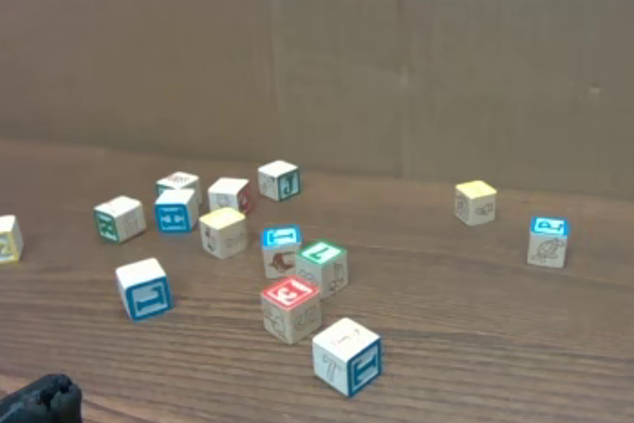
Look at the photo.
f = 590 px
Would moving the pale cube located at (143, 282) leftward in the camera view bring it horizontally closer to the red-faced cube located at (291, 297)?

no

If the pale cube located at (143, 282) tows the red-faced cube located at (291, 297) behind it, which way is the pair heading in the image, right or left?

left

